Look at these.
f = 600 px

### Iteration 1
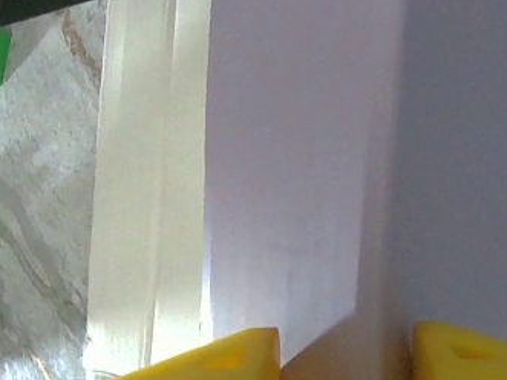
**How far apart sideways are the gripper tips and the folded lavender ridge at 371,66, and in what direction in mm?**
Right by 3 mm


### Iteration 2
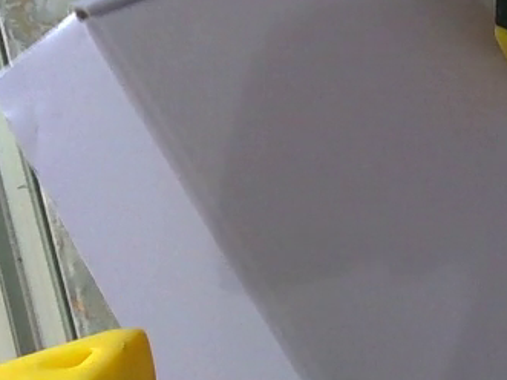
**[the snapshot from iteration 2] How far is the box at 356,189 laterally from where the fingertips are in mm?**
Right by 4 mm

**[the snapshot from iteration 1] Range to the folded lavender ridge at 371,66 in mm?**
87 mm

